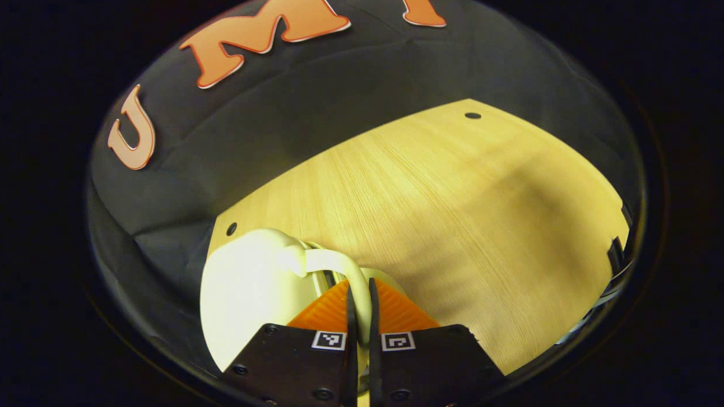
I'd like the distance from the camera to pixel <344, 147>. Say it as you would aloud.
twenty-three inches
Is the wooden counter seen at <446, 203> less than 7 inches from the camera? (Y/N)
N
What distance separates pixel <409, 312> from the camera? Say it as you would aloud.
four inches
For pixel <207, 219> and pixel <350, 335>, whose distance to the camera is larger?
pixel <207, 219>
